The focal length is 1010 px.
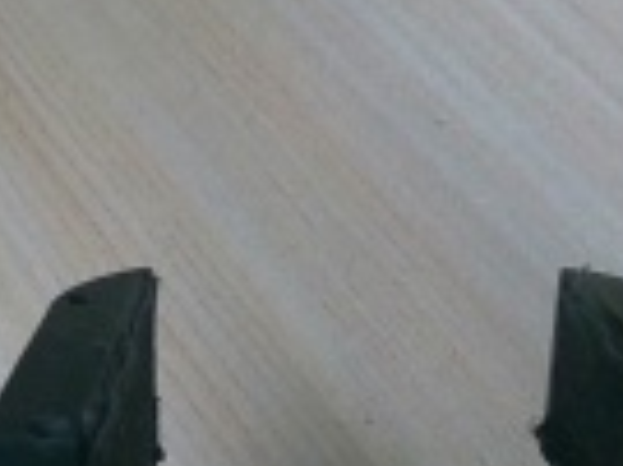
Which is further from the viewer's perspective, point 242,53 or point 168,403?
point 242,53

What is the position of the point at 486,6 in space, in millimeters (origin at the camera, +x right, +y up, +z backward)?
(28, 36, -163)

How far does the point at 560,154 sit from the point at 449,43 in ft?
0.08

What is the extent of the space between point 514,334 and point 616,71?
4.6cm

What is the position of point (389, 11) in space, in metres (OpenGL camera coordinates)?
(0.012, 0.035, -0.164)

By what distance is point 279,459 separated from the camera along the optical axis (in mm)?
135

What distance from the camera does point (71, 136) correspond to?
0.524ft

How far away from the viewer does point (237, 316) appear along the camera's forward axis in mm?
144

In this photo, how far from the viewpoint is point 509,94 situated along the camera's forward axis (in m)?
0.16

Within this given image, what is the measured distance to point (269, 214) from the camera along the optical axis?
0.15 m

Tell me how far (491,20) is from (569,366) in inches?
3.21

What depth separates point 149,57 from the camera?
0.540 ft

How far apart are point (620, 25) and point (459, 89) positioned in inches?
1.07

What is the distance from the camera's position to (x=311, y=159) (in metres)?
0.15

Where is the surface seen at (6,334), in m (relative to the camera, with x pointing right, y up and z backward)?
(-0.045, -0.015, -0.146)

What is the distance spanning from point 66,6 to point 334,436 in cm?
8.7

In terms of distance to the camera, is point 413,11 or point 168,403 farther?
point 413,11

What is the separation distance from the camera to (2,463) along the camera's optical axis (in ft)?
0.23

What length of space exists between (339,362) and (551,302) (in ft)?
0.10

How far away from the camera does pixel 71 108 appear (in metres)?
0.16
